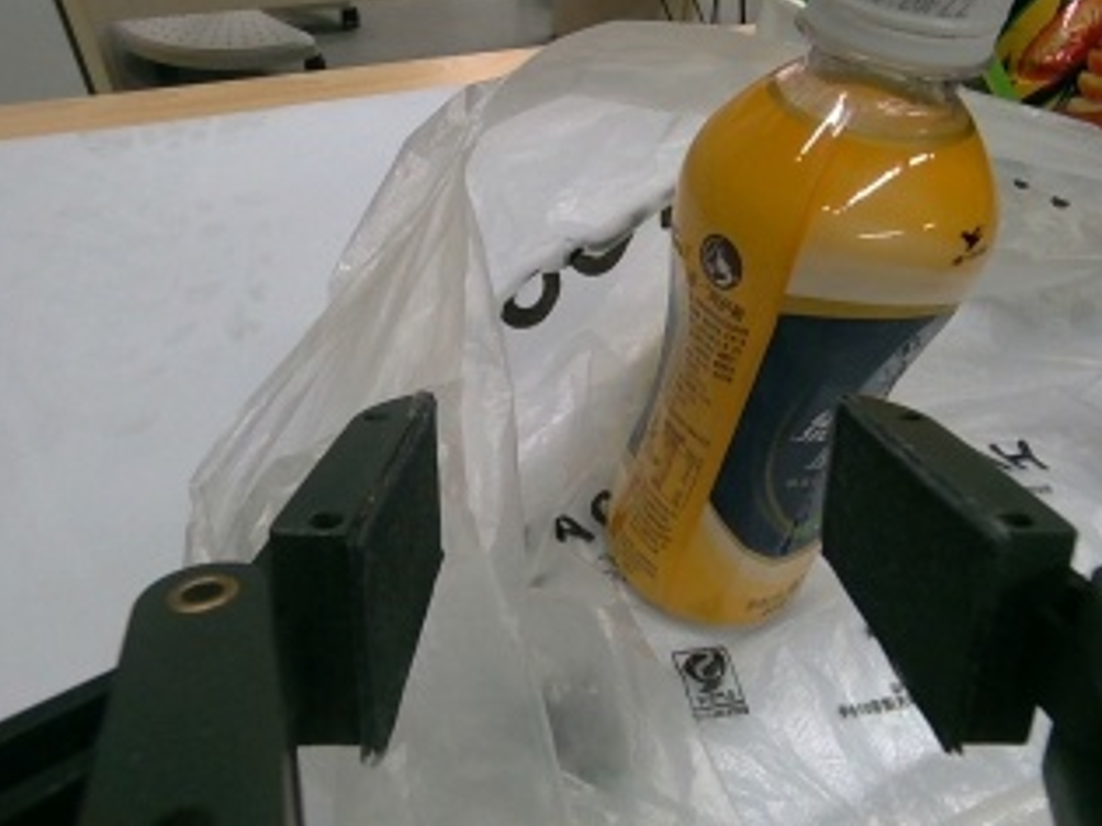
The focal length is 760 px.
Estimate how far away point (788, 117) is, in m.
0.131
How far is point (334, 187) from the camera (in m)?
0.361
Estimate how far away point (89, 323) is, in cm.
28.2
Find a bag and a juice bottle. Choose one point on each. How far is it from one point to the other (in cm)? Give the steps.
Bag: pixel (596, 712), depth ≈ 18.9 cm
Juice bottle: pixel (837, 180), depth ≈ 12.7 cm
Offset in the image plane ≈ 12.0 cm
Depth offset = 18.9 − 12.7 = 6.2 cm
Straight-line distance = √(offset in the image plane² + depth offset²) = √(12.0² + 6.2²) = 13.5 cm
